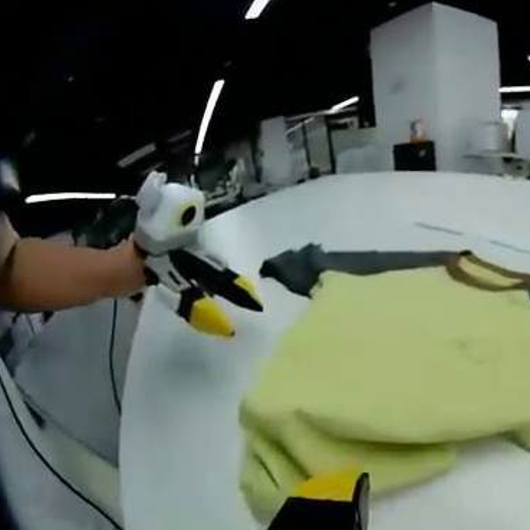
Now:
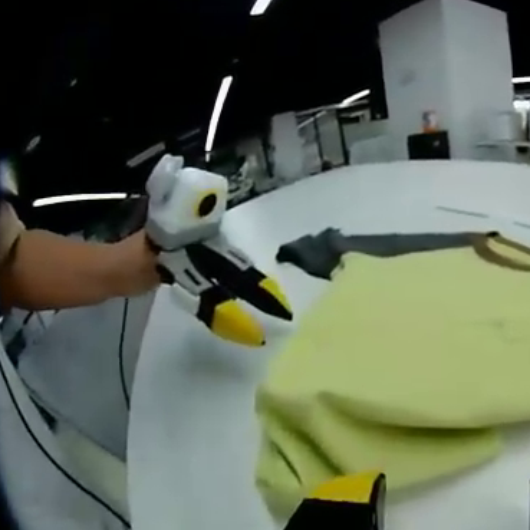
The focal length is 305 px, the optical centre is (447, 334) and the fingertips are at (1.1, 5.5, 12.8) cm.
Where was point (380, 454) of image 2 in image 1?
[347, 465]
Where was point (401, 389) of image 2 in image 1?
[365, 408]
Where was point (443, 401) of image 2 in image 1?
[402, 419]
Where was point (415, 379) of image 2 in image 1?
[379, 399]
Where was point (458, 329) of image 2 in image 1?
[424, 350]
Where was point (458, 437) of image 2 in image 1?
[416, 452]
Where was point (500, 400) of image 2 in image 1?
[455, 418]
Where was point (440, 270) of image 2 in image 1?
[413, 290]
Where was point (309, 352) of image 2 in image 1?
[288, 369]
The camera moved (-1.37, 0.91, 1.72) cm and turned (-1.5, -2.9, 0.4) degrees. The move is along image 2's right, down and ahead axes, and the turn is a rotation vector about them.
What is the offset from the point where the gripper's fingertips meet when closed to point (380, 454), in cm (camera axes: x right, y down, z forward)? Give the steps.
Match in image 1: (347, 465)
Lens distortion: too large to triangulate
Depth: about 13.3 cm
Right of the camera: about -3.2 cm
Down from the camera: about 5.6 cm
From the fingertips = (right, down, depth) - fingertips = (-3.2, 5.6, 13.3) - (1.1, 5.5, 12.8) = (-4.3, 0.1, 0.5) cm
Is that point where the fingertips would close? maybe
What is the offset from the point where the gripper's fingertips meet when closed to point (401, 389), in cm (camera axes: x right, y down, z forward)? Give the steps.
Match in image 1: (365, 408)
Lens distortion: too large to triangulate
Depth: about 14.2 cm
Right of the camera = (x - centre x) * depth / focal length = (401 - 447) * 14.2 / 305 = -2.1 cm
Down from the camera = (y - centre y) * depth / focal length = (389 - 334) * 14.2 / 305 = 2.6 cm
From the fingertips = (right, down, depth) - fingertips = (-2.1, 2.6, 14.2) - (1.1, 5.5, 12.8) = (-3.2, -2.9, 1.4) cm
Is that point where the fingertips would close? no
